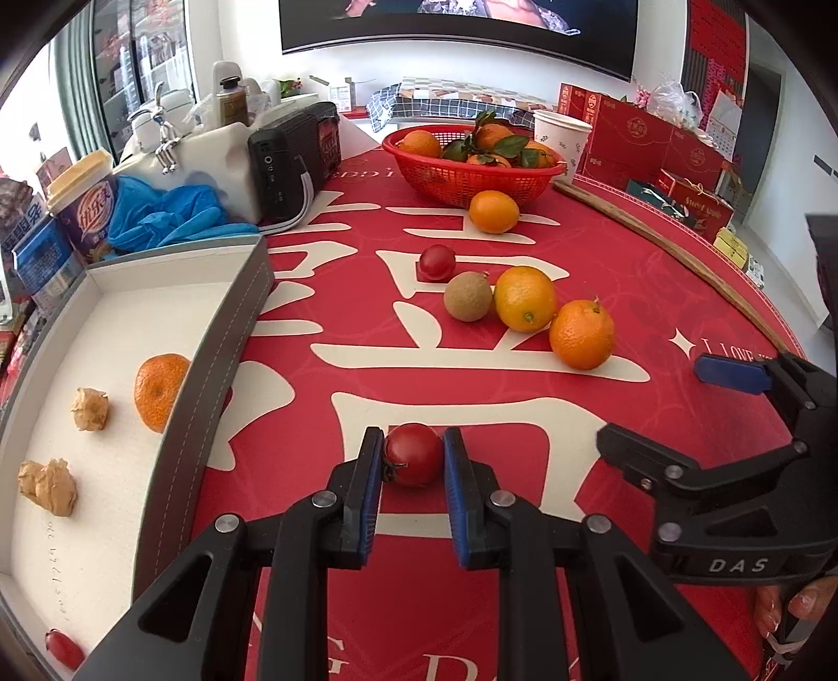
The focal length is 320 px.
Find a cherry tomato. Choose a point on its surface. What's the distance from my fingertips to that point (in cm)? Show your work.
Where the fingertips would meet: at (410, 441), depth ≈ 13.1 cm
Cherry tomato: at (414, 457), depth ≈ 10.5 cm
Forward = object depth - fingertip depth = 10.5 - 13.1 = -2.6 cm
Right of the fingertips ≈ 0.2 cm
Down from the fingertips ≈ -0.1 cm
Distance = √(forward² + right² + down²) = √((-2.6)² + 0.2² + (-0.1)²) = 2.6 cm
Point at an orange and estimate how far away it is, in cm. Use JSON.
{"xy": [525, 294], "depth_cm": 14.3}
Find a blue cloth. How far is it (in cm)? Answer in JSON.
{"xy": [150, 218], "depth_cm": 17.4}
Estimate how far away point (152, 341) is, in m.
0.157
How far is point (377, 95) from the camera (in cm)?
112.3
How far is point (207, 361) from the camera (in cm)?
12.0
